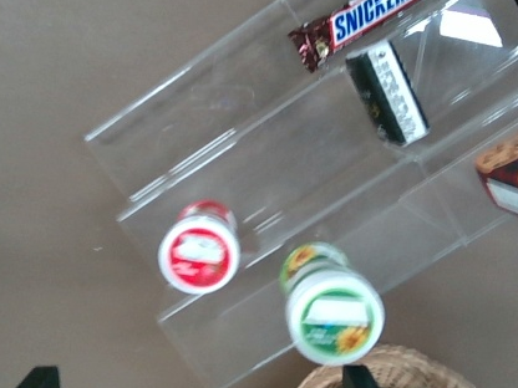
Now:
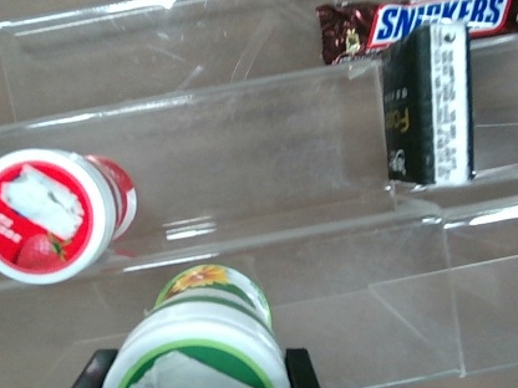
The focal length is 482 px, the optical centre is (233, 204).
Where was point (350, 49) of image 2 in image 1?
[322, 54]
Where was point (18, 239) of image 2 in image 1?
[194, 273]
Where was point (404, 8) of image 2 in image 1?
[347, 11]
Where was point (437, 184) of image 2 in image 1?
[408, 142]
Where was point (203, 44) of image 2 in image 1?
[220, 87]
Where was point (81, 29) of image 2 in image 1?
[136, 114]
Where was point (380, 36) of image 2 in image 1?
[339, 38]
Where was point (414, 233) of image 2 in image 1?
[405, 175]
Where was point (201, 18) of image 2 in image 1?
[211, 70]
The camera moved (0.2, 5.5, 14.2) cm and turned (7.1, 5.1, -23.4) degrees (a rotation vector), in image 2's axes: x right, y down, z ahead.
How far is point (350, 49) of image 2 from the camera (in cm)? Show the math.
Match in image 1: (322, 54)
Lens distortion: small
Corrected for the turn = (322, 54) rotated by (-7.1, -5.1, 23.4) degrees = (316, 154)
Parallax in y = 154 - 49 = 105 px
Pixels from centre = 154 - 204 = -50 px
Depth = (focal length × move down - pixels from centre × move ahead) / parallax = (482 × 5.5 - (-50) × 14.2) / 105 = (2651 - (-710)) / 105 = 3361 / 105 = 32.0 cm
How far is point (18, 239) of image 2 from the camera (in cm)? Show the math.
Match in image 1: (194, 273)
Lens distortion: small
Corrected for the turn = (194, 273) rotated by (-7.1, -5.1, 23.4) degrees = (113, 304)
Parallax in x = 113 - 18 = 95 px
Pixels from centre = 113 - 233 = -120 px
Depth = (focal length × move right - pixels from centre × move ahead) / parallax = (482 × 0.2 - (-120) × 14.2) / 95 = (96.4 - (-1704)) / 95 = 1800.4 / 95 = 19.0 cm
